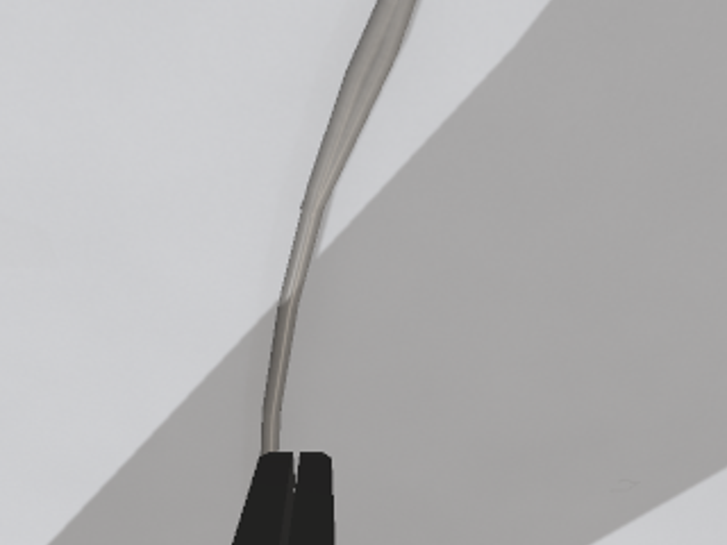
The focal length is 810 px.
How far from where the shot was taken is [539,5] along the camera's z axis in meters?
0.101

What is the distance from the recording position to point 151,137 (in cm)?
11.3

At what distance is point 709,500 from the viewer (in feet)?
0.510

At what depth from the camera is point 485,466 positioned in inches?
5.95

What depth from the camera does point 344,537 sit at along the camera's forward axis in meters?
0.164

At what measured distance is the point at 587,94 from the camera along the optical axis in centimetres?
10.8

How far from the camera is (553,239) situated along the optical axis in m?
0.122

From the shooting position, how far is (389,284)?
127 millimetres
